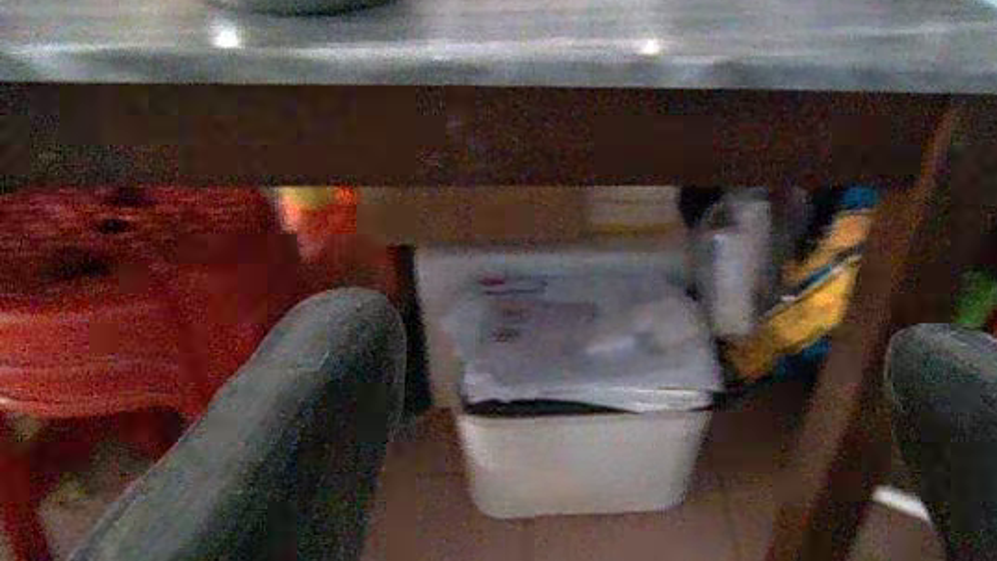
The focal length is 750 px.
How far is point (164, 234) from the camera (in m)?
0.738
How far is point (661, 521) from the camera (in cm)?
105.6
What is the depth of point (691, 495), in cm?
109.6
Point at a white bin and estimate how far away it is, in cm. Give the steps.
Location: (570, 461)
Opposite edges: (467, 466), (694, 463)
Size in the image = √((694 − 467)² + (466 − 463)²) = 227 px
Actual size ≈ 30.1 cm
Depth = focal length × actual size ÷ size in the image = 750 × 30.1 ÷ 227 = 99.4 cm
